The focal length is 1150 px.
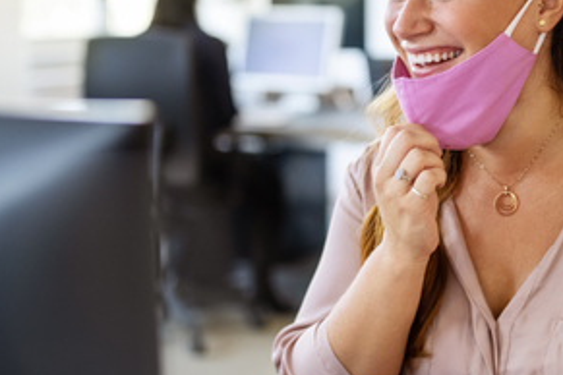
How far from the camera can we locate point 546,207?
1314 mm

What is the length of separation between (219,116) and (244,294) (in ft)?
3.08

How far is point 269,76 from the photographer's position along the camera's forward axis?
4.91 metres

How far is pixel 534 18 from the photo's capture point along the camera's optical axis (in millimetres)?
1308

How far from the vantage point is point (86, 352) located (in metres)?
0.57

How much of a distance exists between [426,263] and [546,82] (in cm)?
28

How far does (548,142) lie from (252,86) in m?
3.66

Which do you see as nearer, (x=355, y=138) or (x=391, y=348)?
(x=391, y=348)

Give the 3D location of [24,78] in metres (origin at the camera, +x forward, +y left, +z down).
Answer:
(5.04, 1.11, -0.47)

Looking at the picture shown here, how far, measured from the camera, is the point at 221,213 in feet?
15.6

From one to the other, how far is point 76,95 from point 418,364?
458 centimetres

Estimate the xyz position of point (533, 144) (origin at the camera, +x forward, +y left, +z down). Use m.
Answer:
(1.35, -0.30, -0.05)

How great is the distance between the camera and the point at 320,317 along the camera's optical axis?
1345 mm

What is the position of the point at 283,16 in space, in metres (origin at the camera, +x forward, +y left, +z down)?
(4.88, -0.01, -0.73)

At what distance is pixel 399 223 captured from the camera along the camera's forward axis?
1.23 metres

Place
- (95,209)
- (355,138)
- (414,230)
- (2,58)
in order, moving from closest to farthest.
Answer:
(95,209)
(414,230)
(355,138)
(2,58)

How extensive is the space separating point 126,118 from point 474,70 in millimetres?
775

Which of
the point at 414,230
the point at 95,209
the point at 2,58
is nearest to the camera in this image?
the point at 95,209

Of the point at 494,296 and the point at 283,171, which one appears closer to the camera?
the point at 494,296

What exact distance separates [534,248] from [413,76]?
0.79 feet

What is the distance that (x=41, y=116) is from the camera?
0.56 m

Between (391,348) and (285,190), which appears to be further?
(285,190)

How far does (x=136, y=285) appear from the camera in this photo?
57 centimetres
